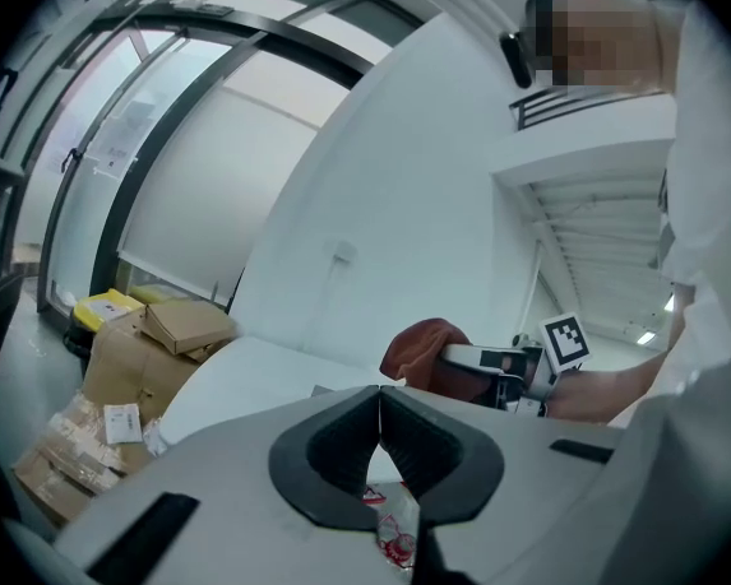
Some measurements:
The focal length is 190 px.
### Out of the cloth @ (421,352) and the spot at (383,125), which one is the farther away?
The spot at (383,125) is further.

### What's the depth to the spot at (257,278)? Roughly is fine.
74 centimetres.

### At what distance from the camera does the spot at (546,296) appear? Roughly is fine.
Looks like 228 centimetres.

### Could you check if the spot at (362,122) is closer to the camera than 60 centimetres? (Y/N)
N.

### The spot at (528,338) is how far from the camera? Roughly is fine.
21 centimetres, roughly.

